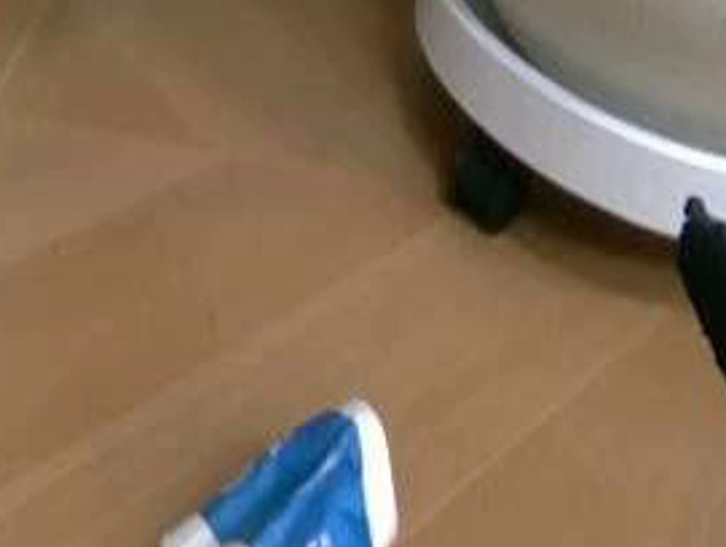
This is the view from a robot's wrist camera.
Q: How far off is the surface at <470, 258> from the surface at <467, 172>? No need to be exact. Reply in plain English.
A: roughly 5 centimeters
Q: At what distance from the camera does the surface at <269, 489> appear? No need to be exact. Reply in plain English.
A: 45 centimeters, roughly.
Q: Depth to the surface at <470, 258>, please. No need to be exact. Reply in plain English.
A: I'd estimate 65 centimeters.
